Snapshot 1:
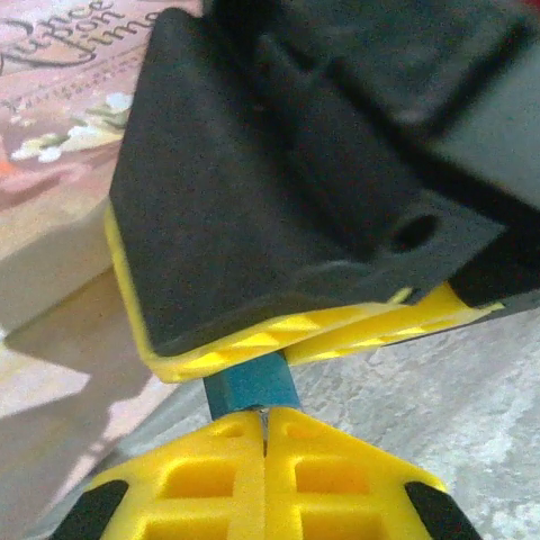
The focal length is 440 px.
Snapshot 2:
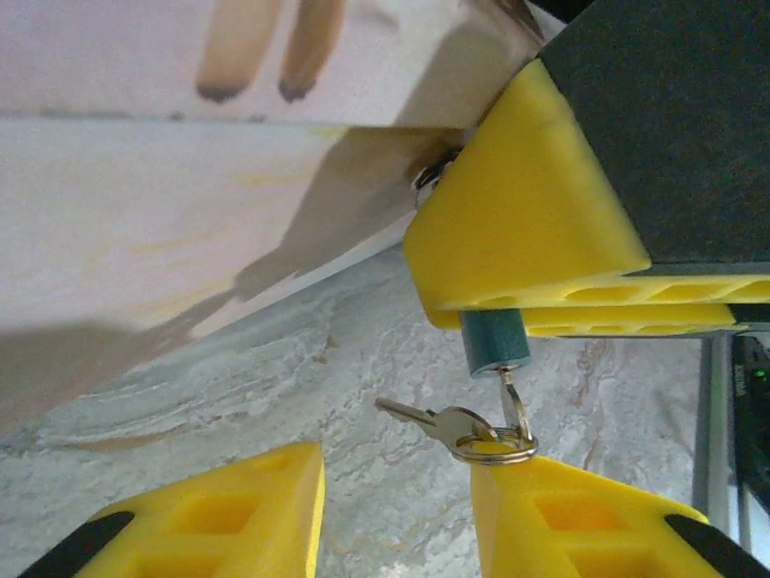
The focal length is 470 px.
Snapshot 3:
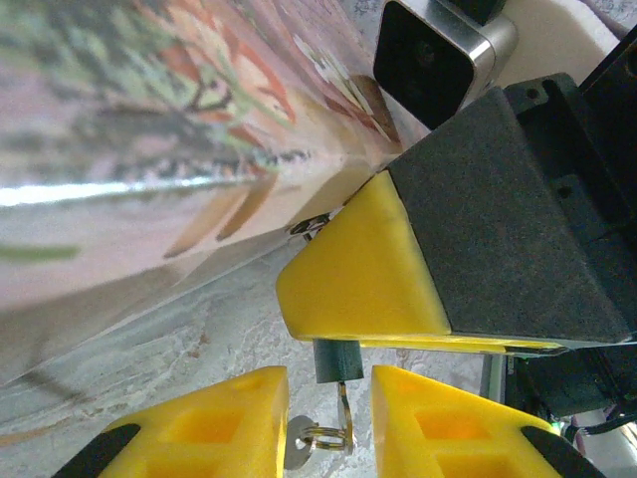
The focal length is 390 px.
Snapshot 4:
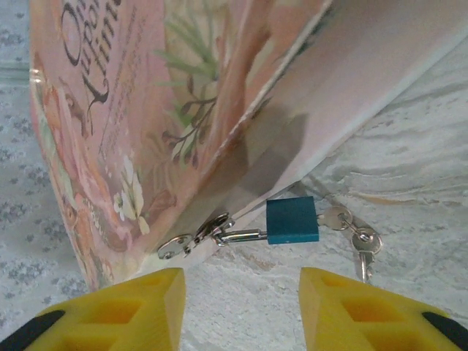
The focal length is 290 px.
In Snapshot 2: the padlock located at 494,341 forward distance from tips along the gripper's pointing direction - 0.010 meters
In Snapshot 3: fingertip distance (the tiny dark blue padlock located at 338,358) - 0.009 meters
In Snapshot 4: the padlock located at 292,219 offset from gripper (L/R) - 0.025 meters to the right
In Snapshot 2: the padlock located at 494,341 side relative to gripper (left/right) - right
